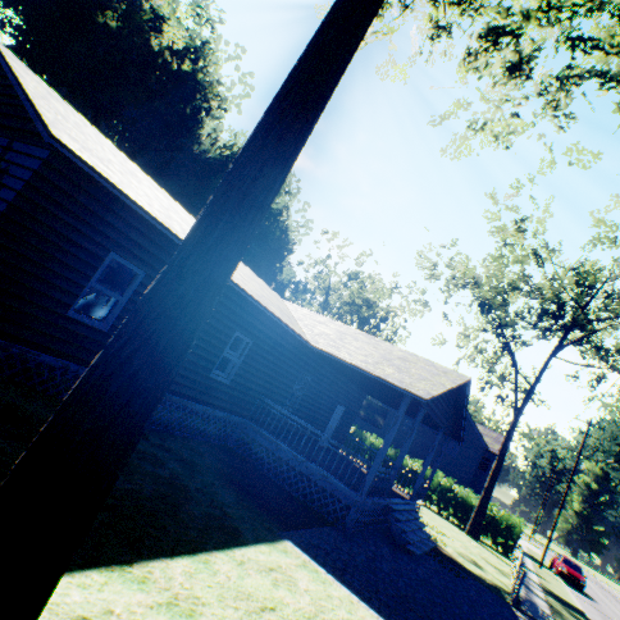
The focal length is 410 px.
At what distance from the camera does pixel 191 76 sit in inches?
1513

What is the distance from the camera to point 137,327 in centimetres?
377

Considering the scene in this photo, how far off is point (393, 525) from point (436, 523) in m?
12.5

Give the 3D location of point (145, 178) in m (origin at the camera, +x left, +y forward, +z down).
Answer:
(5.30, 13.00, -4.25)

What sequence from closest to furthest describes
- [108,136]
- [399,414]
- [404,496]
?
[399,414] < [404,496] < [108,136]

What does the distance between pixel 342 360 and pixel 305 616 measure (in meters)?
7.86

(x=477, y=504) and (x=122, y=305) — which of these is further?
(x=477, y=504)

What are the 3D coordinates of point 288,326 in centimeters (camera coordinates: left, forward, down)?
(66, 1292, 47)

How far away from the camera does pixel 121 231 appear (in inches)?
350

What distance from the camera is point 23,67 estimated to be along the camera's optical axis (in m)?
10.0

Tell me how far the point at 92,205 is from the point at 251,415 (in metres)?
9.58

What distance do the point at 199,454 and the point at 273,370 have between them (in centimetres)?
433

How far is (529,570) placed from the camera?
26617 millimetres

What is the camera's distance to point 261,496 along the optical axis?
11.4 metres

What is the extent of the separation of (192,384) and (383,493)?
7572 millimetres

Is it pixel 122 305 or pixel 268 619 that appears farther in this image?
pixel 122 305

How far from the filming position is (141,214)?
307 inches

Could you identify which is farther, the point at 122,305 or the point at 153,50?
the point at 153,50

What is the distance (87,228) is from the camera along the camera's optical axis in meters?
8.31

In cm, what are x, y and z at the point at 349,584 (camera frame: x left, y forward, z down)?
(-81, 885, 564)

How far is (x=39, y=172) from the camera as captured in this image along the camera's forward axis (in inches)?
287

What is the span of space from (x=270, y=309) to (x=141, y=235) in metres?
4.32

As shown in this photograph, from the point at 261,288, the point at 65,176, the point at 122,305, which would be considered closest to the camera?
the point at 65,176
